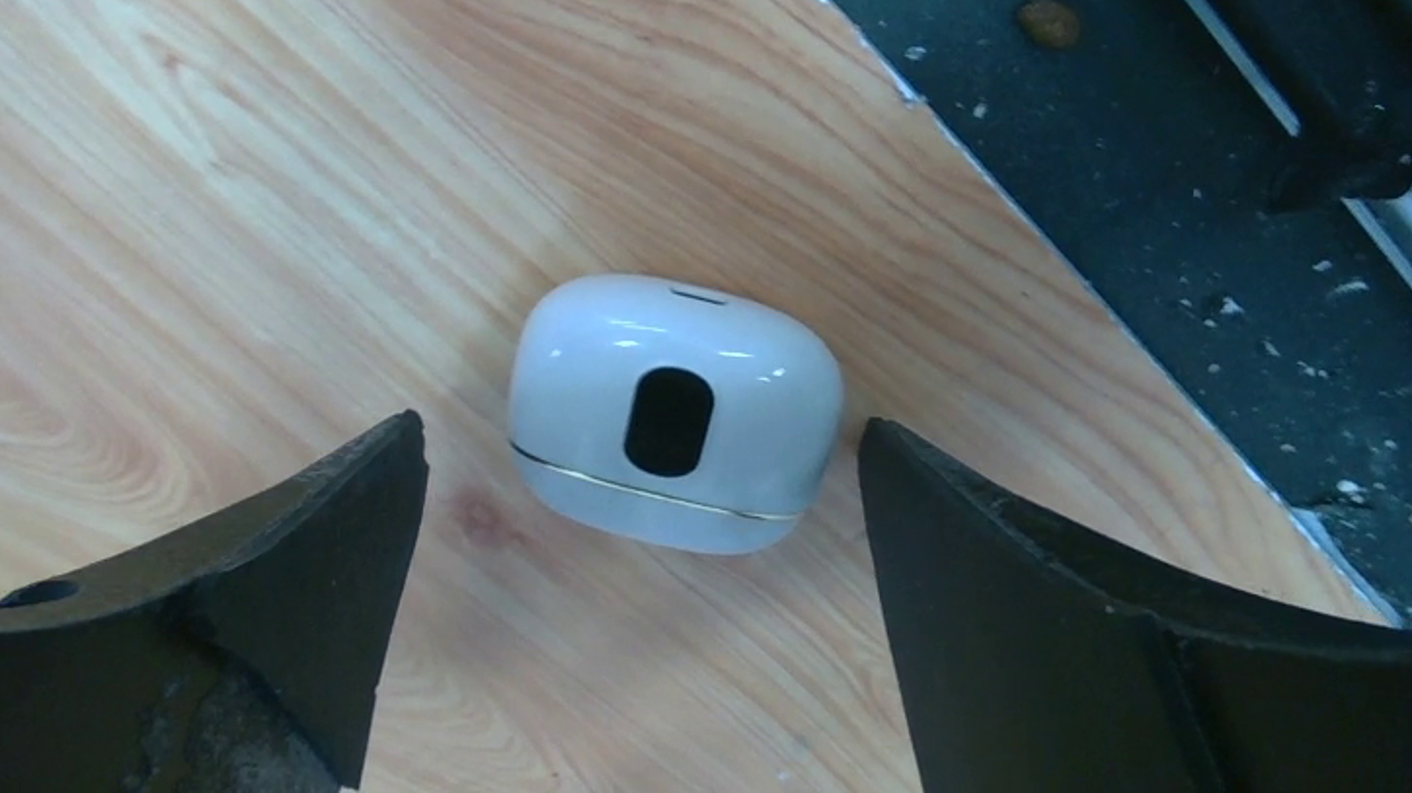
Q: Please work out how wide the white charging case is.
[A] 5.1 cm
[B] 3.3 cm
[C] 7.8 cm
[D] 12.0 cm
A: A
